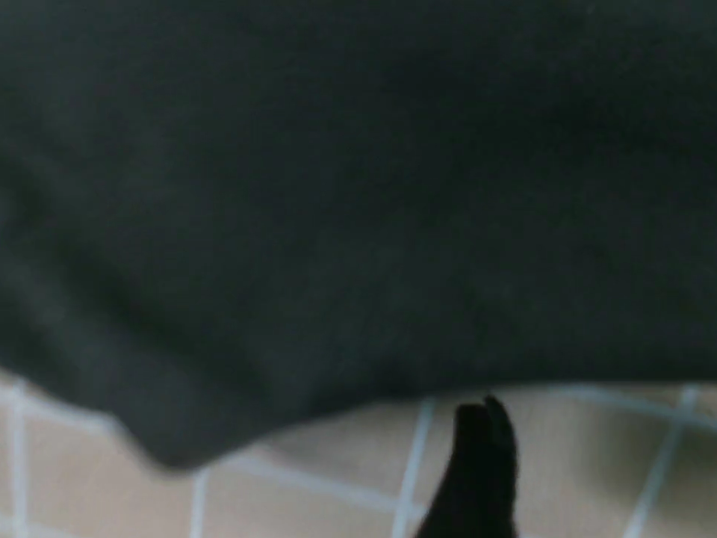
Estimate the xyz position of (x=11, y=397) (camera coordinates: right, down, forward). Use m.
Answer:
(-0.086, 0.032, 0.175)

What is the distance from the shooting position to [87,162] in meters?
0.144

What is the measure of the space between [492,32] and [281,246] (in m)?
0.060

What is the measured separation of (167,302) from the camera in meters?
0.154

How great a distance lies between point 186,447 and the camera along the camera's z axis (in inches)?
6.32

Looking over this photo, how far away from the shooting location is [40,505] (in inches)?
7.32

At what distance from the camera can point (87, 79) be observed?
0.447 ft

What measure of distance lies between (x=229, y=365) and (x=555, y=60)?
3.71 inches

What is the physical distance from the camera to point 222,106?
132mm

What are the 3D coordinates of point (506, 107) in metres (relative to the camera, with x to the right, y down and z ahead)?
(0.026, -0.029, 0.120)

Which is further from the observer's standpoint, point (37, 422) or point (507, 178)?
point (37, 422)

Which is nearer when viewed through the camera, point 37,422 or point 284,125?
point 284,125

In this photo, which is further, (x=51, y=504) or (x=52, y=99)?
(x=51, y=504)

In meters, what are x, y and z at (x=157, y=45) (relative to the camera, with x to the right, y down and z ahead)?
(-0.037, -0.041, 0.129)

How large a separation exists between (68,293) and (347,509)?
0.267ft

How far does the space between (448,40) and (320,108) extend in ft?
0.089

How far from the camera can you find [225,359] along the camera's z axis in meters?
0.155

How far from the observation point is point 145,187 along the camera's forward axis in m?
0.144

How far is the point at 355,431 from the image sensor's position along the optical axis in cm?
15.5

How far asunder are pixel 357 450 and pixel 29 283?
8.2 centimetres

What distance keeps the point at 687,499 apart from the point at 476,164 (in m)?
0.086
